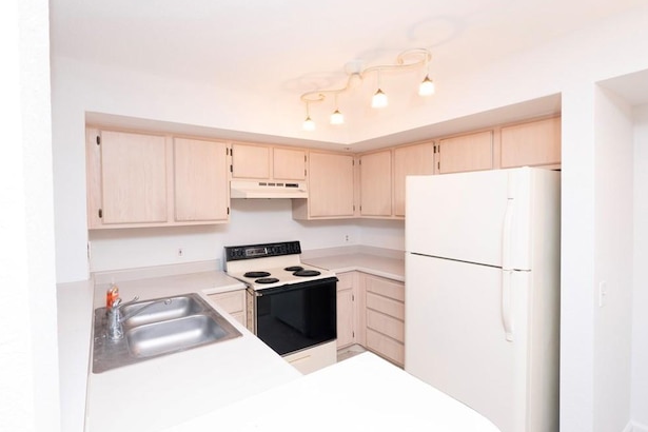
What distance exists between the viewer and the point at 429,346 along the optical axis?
221 cm

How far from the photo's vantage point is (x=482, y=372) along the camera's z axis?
191cm

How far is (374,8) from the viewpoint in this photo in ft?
4.87

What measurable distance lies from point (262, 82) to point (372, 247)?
2.27 meters

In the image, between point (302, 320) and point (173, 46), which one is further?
point (302, 320)

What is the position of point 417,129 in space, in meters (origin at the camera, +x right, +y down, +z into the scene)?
(0.73, -0.68, 2.55)

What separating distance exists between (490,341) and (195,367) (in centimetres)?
157

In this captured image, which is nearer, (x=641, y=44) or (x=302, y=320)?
(x=641, y=44)

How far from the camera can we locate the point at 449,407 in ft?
2.81

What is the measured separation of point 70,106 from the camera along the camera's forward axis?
1.97 m

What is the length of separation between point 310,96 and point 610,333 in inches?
97.8

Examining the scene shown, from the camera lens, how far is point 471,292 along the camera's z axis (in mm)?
1961

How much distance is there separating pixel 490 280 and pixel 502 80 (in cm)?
122

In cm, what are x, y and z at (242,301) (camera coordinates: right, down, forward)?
(-63, 66, 253)

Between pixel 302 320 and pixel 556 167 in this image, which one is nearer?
pixel 556 167

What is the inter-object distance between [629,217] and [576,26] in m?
1.22

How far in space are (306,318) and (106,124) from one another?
2062 mm

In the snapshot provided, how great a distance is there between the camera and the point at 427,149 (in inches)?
113

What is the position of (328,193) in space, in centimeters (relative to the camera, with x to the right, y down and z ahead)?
(4, -24, 338)

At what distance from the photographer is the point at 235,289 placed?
2.50 m

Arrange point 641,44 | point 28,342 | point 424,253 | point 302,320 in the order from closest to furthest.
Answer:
point 28,342 → point 641,44 → point 424,253 → point 302,320

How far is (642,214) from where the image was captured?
2.07 meters

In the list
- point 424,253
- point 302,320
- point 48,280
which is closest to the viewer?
point 48,280
